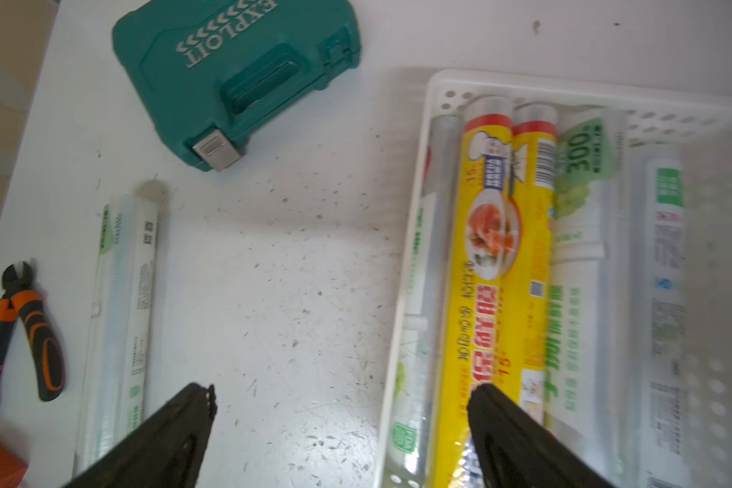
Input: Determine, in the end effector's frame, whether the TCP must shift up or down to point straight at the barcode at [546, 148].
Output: up
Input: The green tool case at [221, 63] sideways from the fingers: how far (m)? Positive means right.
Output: -0.128
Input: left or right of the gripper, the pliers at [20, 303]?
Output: left
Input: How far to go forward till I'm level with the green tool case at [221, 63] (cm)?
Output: 27.9
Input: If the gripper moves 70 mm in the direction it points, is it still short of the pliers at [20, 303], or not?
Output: Yep
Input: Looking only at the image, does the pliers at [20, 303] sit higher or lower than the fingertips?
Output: Higher
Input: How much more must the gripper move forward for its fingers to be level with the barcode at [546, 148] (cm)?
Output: 17.4
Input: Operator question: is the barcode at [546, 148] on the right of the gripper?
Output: Yep
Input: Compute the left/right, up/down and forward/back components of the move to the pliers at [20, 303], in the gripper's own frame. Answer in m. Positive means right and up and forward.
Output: (-0.359, -0.107, 0.181)
